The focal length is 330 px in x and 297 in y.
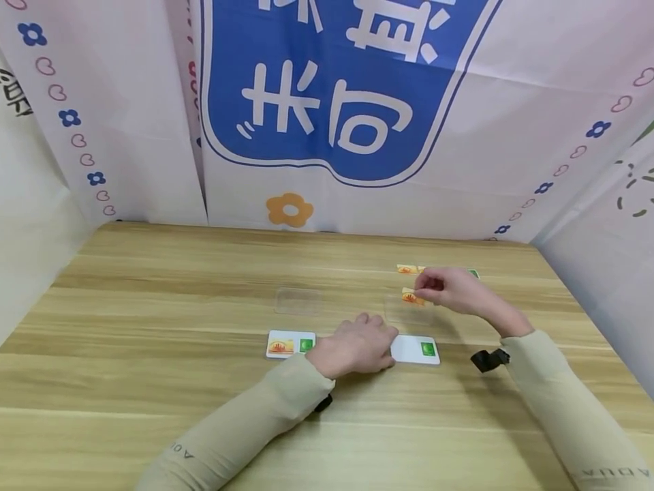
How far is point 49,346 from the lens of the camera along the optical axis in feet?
1.59

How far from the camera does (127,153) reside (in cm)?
61.4

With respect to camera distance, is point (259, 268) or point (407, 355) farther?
point (259, 268)

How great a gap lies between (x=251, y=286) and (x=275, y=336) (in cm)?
12.4

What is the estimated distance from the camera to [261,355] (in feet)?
1.68

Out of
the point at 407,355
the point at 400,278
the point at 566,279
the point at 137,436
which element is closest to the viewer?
the point at 137,436

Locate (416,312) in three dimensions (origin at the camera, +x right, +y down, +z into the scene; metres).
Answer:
(0.163, 0.136, 0.609)

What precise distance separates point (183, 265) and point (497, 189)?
0.64m

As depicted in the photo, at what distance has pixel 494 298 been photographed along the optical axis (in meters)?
0.45

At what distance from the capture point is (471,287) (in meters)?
0.45

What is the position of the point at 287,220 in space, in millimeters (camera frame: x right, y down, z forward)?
(-88, -63, 732)

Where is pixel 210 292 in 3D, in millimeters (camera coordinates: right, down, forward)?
(-214, 95, 588)

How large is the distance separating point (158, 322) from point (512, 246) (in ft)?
2.55

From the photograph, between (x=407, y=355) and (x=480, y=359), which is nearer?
(x=480, y=359)

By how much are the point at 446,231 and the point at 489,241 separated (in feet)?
0.41

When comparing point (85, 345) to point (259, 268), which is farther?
point (259, 268)

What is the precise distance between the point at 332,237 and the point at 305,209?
94 mm

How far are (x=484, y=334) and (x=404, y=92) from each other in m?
0.46

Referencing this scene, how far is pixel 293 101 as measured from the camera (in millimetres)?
534

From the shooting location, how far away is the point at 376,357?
1.492 feet

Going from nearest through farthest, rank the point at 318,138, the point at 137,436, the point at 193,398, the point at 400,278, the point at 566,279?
the point at 137,436 < the point at 193,398 < the point at 318,138 < the point at 400,278 < the point at 566,279

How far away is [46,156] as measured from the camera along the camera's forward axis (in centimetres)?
52.7

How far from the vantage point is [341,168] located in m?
0.62
